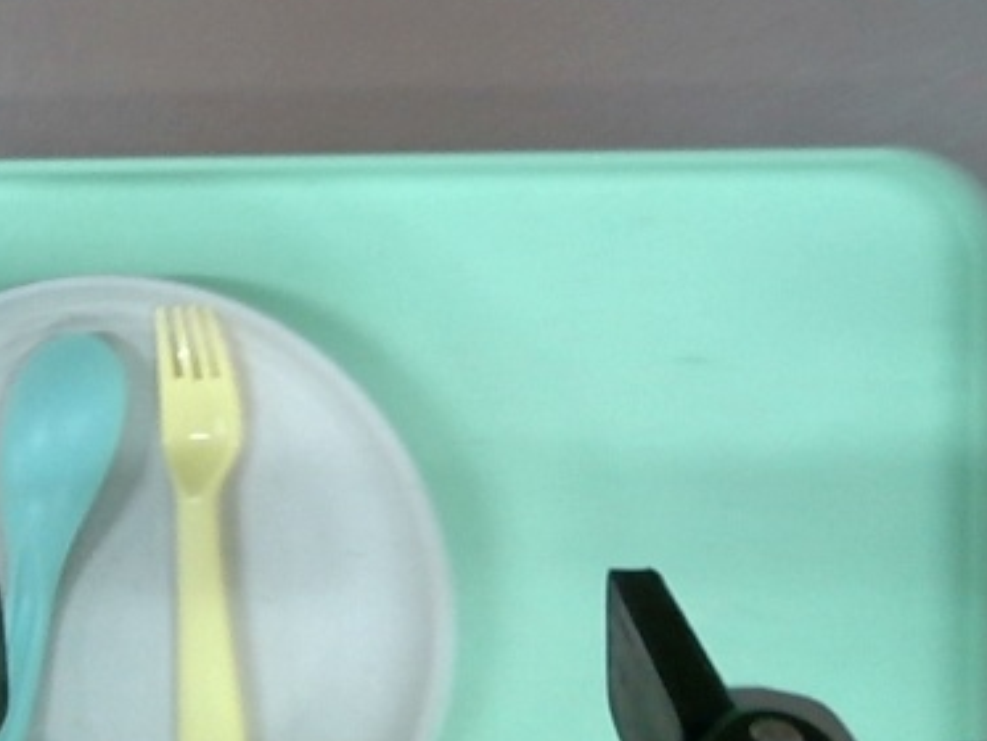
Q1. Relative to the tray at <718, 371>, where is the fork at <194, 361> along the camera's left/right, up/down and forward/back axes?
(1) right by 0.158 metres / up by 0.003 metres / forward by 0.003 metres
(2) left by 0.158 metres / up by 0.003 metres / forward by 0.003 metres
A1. (2)

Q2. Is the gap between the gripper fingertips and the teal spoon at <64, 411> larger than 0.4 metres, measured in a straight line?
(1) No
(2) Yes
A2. (1)

